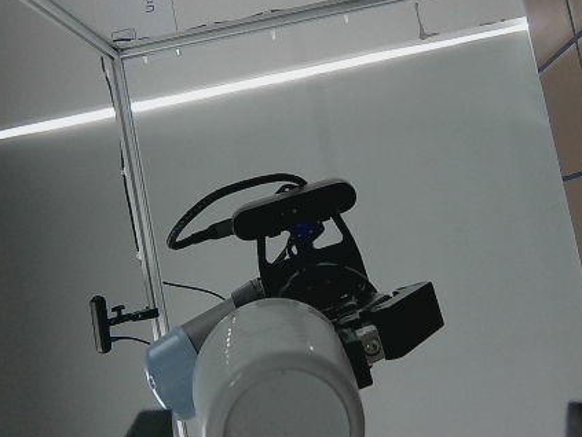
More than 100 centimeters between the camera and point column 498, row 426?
Yes.
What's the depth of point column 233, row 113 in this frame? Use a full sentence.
Point column 233, row 113 appears at a camera distance of 250 centimeters.
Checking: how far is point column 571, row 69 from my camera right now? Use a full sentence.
From where the picture was taken, point column 571, row 69 is about 116 centimeters away.
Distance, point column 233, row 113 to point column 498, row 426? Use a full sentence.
The straight-line distance between point column 233, row 113 and point column 498, row 426 is 155 centimeters.
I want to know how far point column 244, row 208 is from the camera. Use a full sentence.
The picture puts point column 244, row 208 at a depth of 47 centimeters.
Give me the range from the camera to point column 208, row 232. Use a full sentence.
The camera sees point column 208, row 232 at a depth of 48 centimeters.
